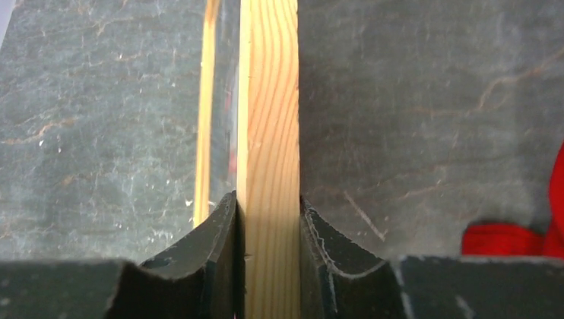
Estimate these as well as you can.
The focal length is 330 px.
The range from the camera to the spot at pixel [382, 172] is 38.1cm.
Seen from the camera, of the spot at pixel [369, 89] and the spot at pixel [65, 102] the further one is the spot at pixel [65, 102].
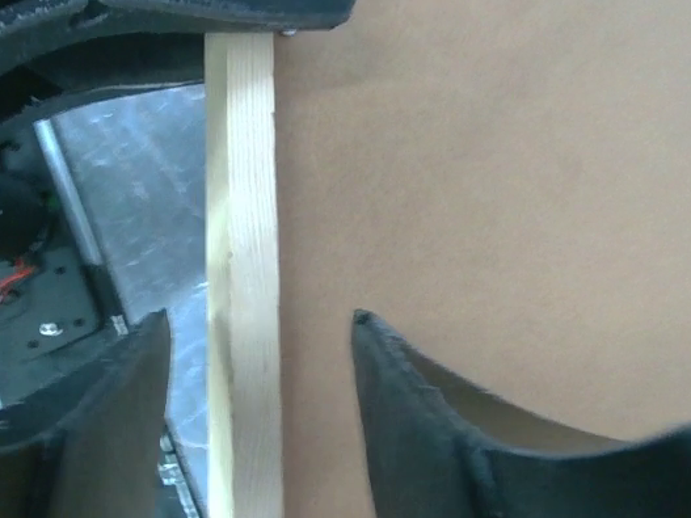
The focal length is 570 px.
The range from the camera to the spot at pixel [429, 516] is 7.9cm.
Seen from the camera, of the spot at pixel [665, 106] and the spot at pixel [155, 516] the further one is the spot at pixel [155, 516].
